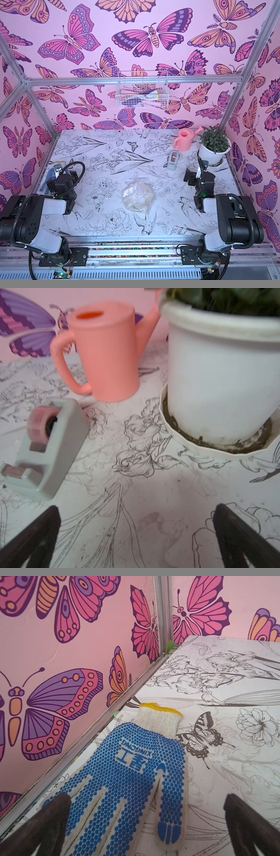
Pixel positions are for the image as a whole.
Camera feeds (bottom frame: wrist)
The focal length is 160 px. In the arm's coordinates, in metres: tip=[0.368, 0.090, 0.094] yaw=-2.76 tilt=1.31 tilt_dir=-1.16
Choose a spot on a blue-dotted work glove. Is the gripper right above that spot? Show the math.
Blue-dotted work glove: at (126, 769)
Where the gripper would land: (160, 837)
Offset right in the picture ≈ -0.039 m
Offset up in the picture ≈ 0.064 m
Picture right, in the arm's axes = (cos(yaw), sin(yaw)) = (cos(-2.76), sin(-2.76)) = (-0.928, -0.372)
Picture up, in the arm's axes = (-sin(yaw), cos(yaw)) = (0.372, -0.928)
Move = offset right × picture right + offset up × picture up = -0.039 × (-0.928, -0.372) + 0.064 × (0.372, -0.928) = (0.060, -0.045) m
New position = tip + move = (0.368, 0.090) + (0.060, -0.045) = (0.428, 0.045) m
Distance to move = √(0.060² + (-0.045)²) = 0.075 m
Lined up (within 0.02 m)? 0.075 ≥ 0.02, so no
